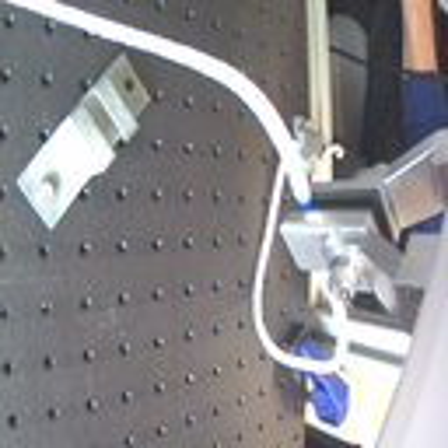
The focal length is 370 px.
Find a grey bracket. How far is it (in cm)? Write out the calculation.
Pixel: (82, 148)
Edges: (31, 209), (139, 80)
Apparent size = √((139 − 31)² + (209 − 80)²) = 168 px
Real size ≈ 9.1 cm
Distance from the camera = focal length × real size ÷ apparent size = 370 × 9.1 ÷ 168 = 20.0 cm
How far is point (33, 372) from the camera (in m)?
0.196
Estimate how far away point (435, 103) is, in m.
0.666
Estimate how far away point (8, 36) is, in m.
0.181
